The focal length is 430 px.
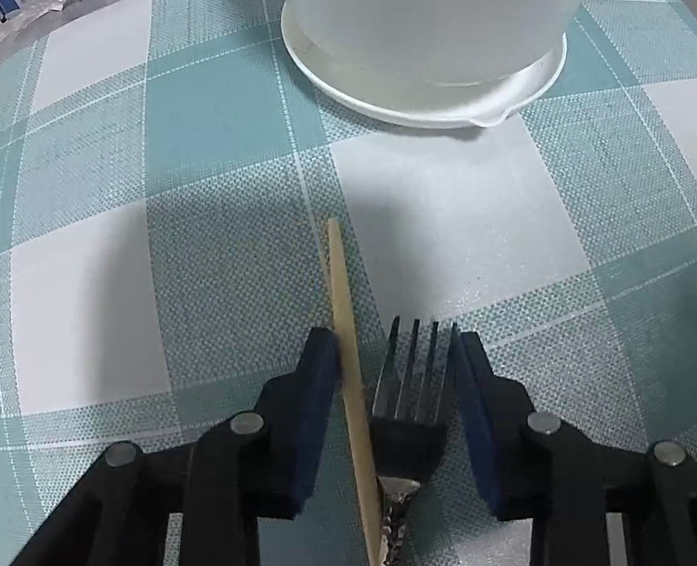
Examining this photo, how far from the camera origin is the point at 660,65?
0.190 meters

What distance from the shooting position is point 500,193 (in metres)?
0.176

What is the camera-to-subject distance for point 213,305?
0.169 meters

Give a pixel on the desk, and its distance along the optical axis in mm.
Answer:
(634, 212), 170 mm

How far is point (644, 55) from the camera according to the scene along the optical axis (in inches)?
7.55

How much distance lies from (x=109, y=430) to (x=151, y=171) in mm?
120

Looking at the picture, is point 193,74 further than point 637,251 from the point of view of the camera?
Yes

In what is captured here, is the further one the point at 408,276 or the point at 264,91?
the point at 264,91

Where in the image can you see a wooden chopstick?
(352, 392)

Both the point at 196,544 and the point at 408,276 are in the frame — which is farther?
the point at 408,276

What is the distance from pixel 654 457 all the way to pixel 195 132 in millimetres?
214

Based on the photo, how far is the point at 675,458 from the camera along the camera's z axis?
0.059m

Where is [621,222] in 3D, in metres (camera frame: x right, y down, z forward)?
(0.128, -0.026, 0.169)

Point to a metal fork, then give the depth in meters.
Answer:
(410,443), 0.132 meters

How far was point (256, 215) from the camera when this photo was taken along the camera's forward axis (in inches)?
7.01

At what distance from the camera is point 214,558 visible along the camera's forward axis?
0.170 feet

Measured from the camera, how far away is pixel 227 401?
0.160 m

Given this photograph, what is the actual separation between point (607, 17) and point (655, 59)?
1.69 inches

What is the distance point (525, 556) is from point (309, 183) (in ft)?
0.607

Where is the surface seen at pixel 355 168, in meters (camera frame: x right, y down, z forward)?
(0.002, -0.050, 0.182)
